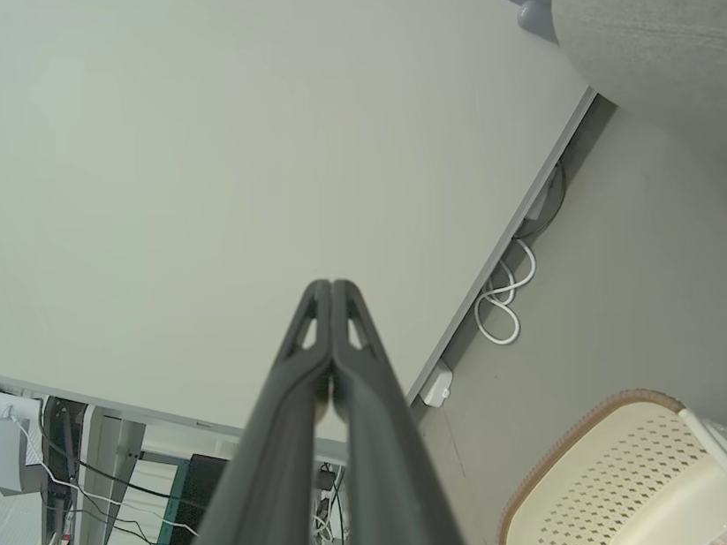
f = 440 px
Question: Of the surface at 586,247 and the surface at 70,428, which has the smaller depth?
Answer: the surface at 586,247

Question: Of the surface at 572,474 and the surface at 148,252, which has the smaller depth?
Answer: the surface at 572,474

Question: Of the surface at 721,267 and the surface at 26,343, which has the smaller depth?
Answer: the surface at 721,267

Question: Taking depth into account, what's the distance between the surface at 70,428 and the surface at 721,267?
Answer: 136.9 centimeters

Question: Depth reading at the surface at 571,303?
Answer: 72.5 centimeters

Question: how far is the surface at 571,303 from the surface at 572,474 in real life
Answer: 31.8 centimeters

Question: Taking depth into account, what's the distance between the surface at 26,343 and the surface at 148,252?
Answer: 34.8 centimeters

